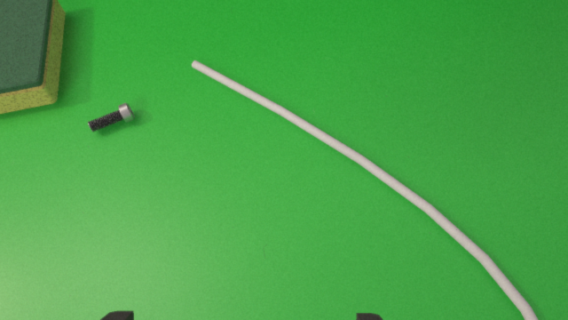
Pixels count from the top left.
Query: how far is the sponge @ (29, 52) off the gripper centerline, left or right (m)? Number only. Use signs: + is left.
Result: +0.164
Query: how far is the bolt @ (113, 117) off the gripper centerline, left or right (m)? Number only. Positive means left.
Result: +0.101
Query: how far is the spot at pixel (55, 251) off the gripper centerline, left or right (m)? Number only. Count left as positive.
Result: +0.120
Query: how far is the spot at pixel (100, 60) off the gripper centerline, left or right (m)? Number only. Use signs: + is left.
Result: +0.126
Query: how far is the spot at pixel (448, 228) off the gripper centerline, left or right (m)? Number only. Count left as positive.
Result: -0.100
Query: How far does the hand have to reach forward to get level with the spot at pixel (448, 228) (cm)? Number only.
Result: 11.6
